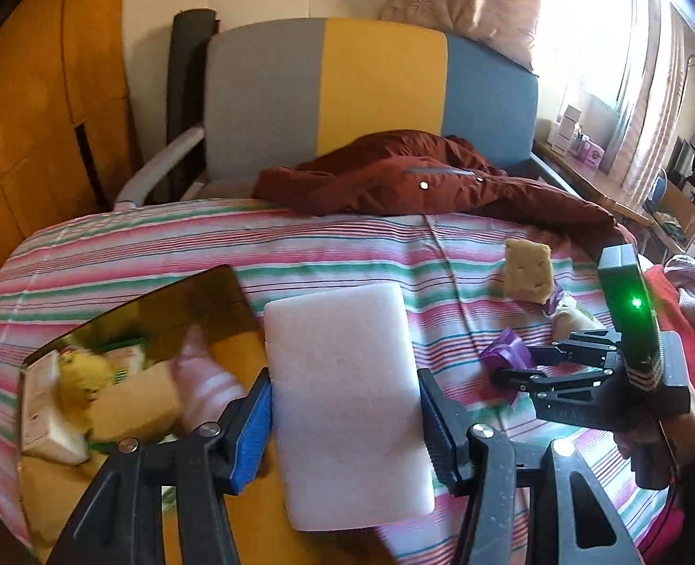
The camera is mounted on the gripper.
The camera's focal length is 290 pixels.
(1) The surface at (449, 500) and the surface at (313, 311): distance?
1. 37.9 centimetres
2. 18.7 centimetres
Solution: 2
(2) What is the distance between the camera and the surface at (516, 145)?
1. 23.5 centimetres
2. 81.0 centimetres
3. 53.6 centimetres
4. 35.5 centimetres
Solution: 2
(3) Which of the surface at (449, 500) and the surface at (179, 233) is the camera farther from?
1. the surface at (449, 500)
2. the surface at (179, 233)
Solution: 2
(4) depth of the surface at (336, 255)
1. 7.9 centimetres
2. 16.1 centimetres
3. 33.1 centimetres
4. 3.8 centimetres
Solution: 3
(5) How far away does the surface at (313, 311) sit from the point where this was shot?
1. 17.6 centimetres
2. 4.4 centimetres
3. 11.0 centimetres
4. 6.9 centimetres
Solution: 3
(6) Compute the depth of the surface at (205, 239) in camera coordinates.
1. 34.3 centimetres
2. 15.9 centimetres
Solution: 1
